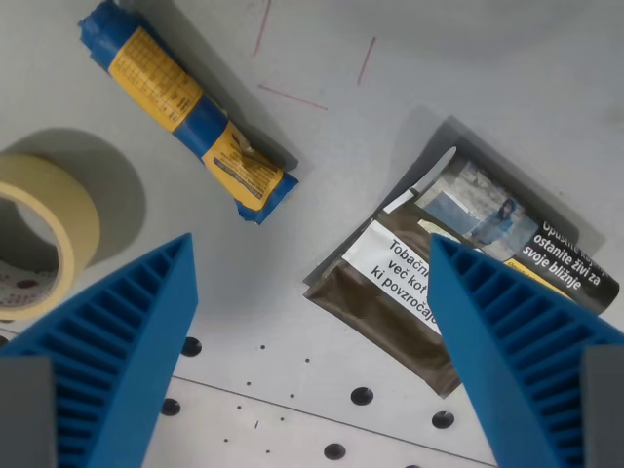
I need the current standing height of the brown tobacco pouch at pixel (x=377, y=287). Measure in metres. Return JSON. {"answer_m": 0.015}
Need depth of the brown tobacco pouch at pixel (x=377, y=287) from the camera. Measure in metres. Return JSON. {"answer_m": 0.414}
